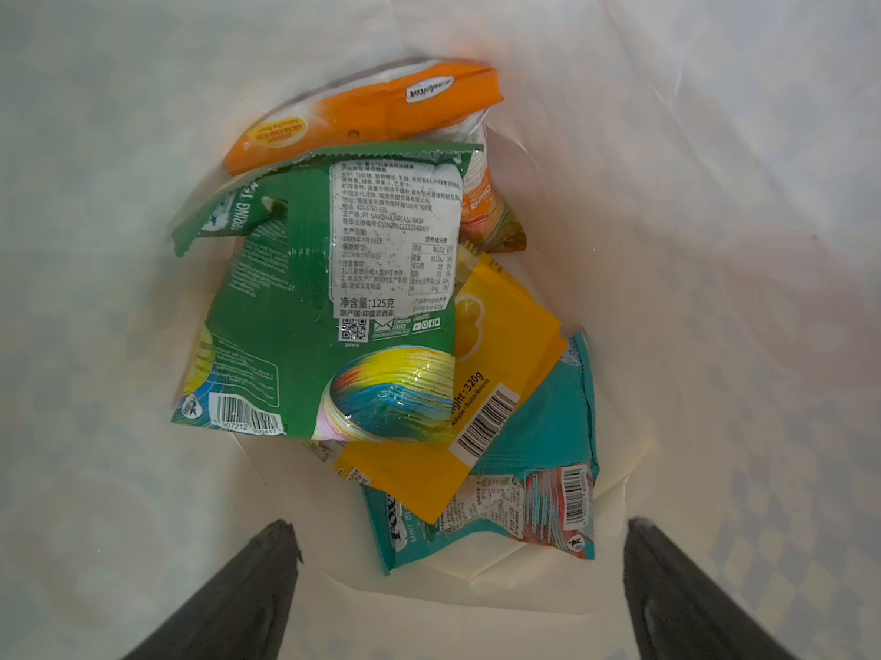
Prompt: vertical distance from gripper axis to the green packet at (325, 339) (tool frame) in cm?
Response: 1.0 up

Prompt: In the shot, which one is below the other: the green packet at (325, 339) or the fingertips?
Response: the fingertips

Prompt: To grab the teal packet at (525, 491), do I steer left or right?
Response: right

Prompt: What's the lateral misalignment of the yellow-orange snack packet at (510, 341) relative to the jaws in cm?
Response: 3.0 to the right

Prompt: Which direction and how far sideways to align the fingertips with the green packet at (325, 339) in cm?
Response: 5.2 to the left

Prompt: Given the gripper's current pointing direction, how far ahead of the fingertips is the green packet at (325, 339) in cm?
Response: 7.8

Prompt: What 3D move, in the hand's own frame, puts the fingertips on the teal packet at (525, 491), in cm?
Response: 4.4 to the right / 10.5 down / 10.8 forward

